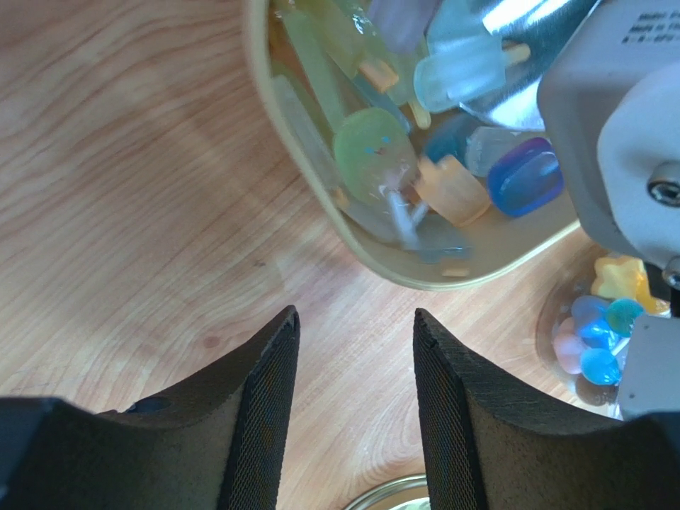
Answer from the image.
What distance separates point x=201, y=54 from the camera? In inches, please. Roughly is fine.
5 inches.
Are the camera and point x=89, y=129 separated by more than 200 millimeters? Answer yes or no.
No.
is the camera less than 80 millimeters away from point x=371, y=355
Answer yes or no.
No.
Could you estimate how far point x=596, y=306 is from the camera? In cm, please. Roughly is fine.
18 centimeters.
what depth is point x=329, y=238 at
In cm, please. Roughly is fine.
16 centimeters.
